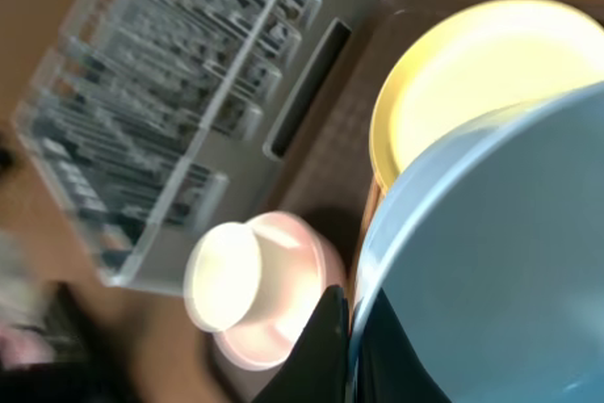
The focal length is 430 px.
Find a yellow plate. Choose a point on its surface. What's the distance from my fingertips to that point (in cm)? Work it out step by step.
Where the fingertips would meet: at (347, 321), depth ≈ 9.5 cm
Yellow plate: at (519, 49), depth ≈ 31.3 cm
Forward = object depth - fingertip depth = 31.3 - 9.5 = 21.8 cm
Right of the fingertips ≈ 12.7 cm
Down from the fingertips ≈ -12.0 cm
Total distance = √(forward² + right² + down²) = √(21.8² + 12.7² + (-12.0)²) = 27.9 cm
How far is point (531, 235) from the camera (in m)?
0.133
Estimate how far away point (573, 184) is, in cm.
12.6
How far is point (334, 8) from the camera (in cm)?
40.6
